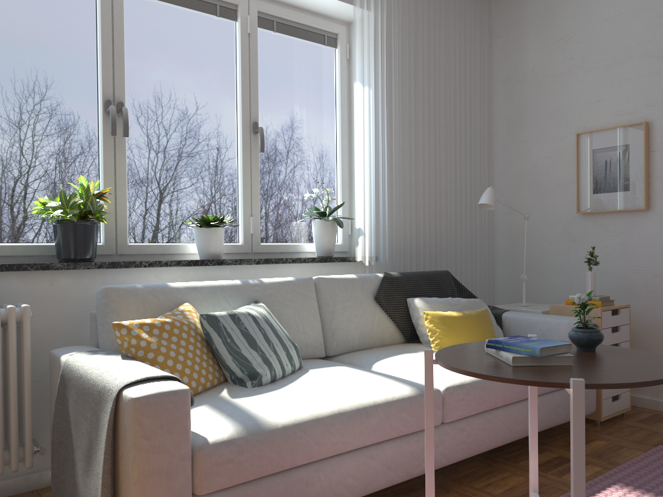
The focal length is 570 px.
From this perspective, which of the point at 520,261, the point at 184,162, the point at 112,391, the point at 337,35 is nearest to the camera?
the point at 112,391

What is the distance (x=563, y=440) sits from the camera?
2.90 meters

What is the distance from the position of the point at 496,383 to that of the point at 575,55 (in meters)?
2.47

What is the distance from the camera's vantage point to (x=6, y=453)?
7.10 ft

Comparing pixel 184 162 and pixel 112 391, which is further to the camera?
pixel 184 162

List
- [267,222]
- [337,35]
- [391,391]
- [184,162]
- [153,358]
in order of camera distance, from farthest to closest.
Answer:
[337,35], [267,222], [184,162], [391,391], [153,358]

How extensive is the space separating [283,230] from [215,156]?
0.60 m

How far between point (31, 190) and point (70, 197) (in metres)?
0.28

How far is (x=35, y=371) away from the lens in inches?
93.8

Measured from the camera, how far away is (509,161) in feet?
13.8

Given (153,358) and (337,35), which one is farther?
(337,35)

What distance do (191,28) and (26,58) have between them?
860mm

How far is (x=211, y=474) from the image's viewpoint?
1.63 meters

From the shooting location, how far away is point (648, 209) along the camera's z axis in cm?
344

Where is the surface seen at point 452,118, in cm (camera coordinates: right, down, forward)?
(82, -95, 390)

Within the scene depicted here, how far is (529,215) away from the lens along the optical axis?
147 inches

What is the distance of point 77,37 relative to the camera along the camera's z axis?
2721 mm

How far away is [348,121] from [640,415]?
2.49m

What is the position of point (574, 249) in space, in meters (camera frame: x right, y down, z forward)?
(1.61, -0.06, 3.81)

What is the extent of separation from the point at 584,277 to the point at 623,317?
0.54m

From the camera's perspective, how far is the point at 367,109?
3.44 m

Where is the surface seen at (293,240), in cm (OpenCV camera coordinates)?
(-23, -11, 350)
